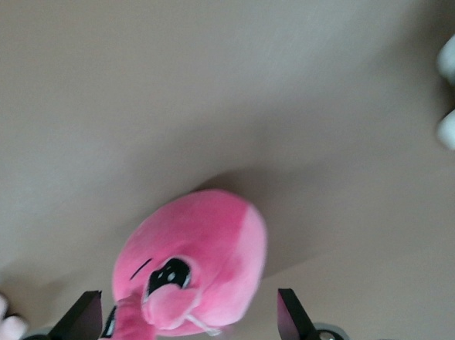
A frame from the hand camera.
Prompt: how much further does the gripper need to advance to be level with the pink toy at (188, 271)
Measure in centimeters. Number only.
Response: 6.8

